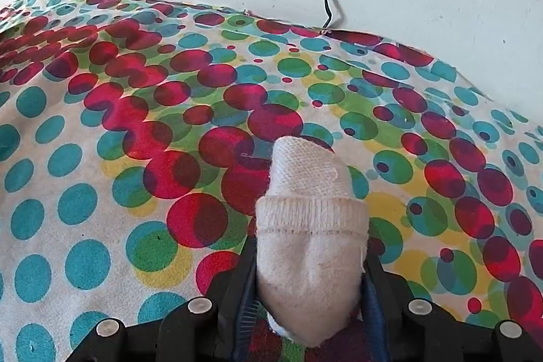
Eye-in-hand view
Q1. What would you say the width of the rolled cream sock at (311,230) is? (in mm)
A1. 36 mm

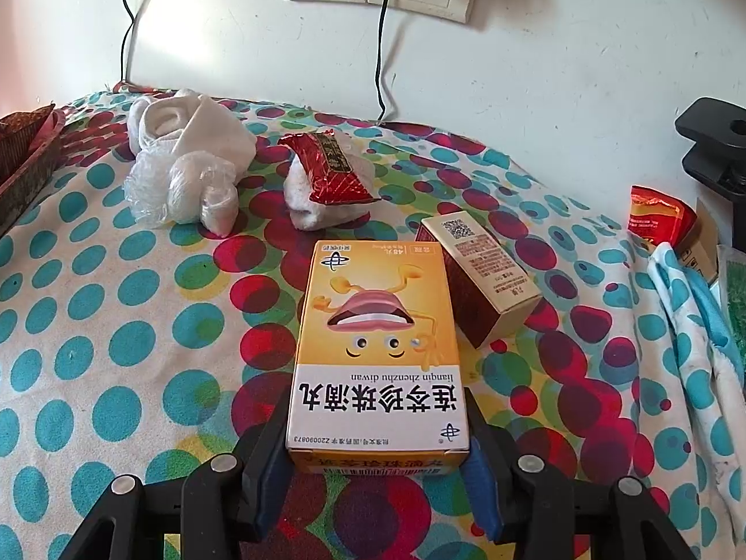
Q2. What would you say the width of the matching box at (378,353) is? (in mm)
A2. 51 mm

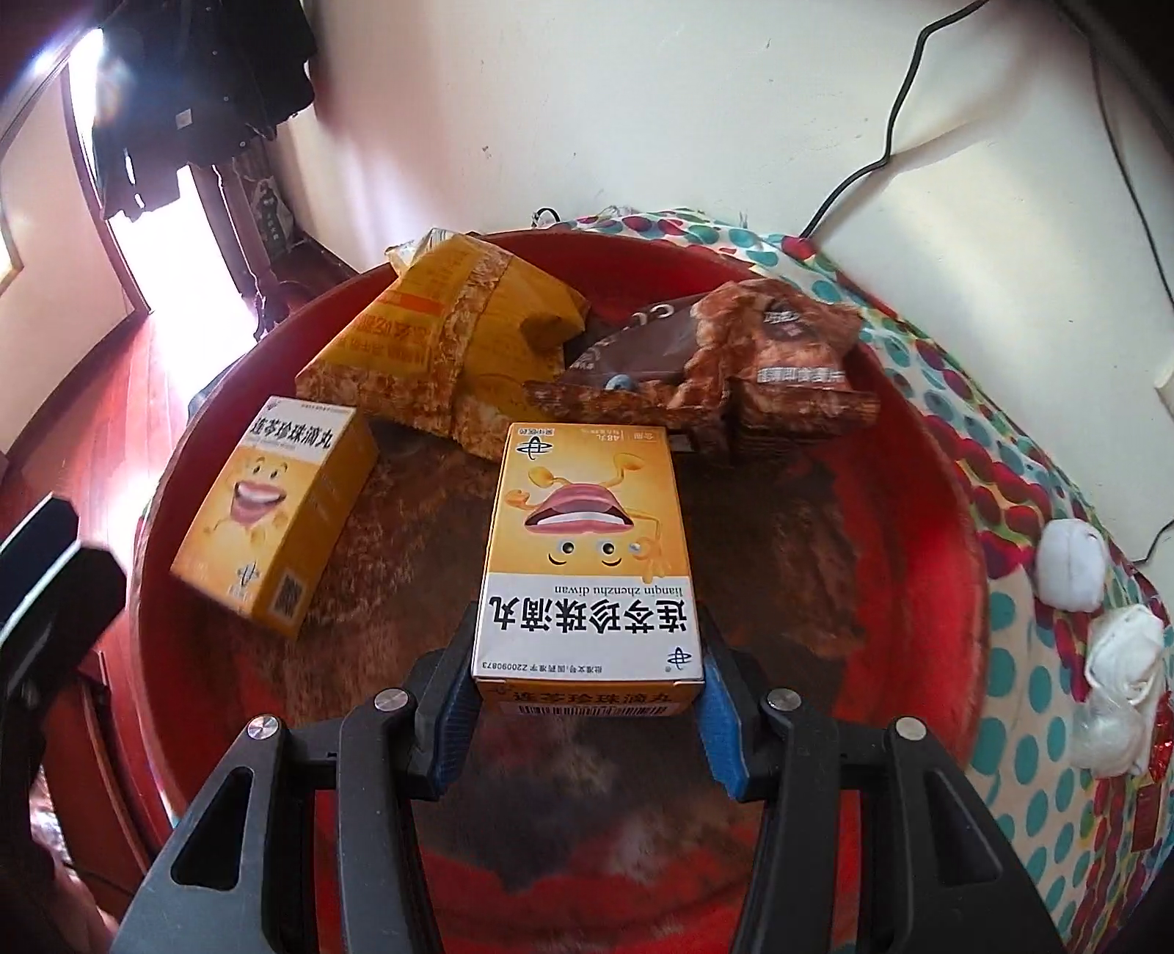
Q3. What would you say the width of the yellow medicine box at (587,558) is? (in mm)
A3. 50 mm

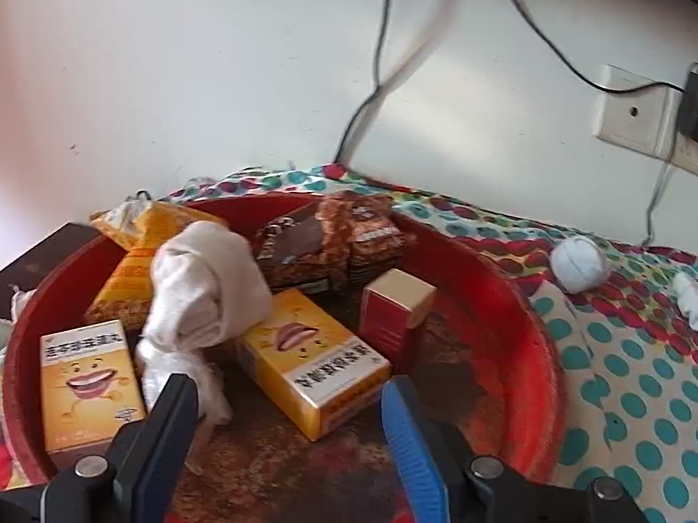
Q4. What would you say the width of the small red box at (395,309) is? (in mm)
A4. 32 mm

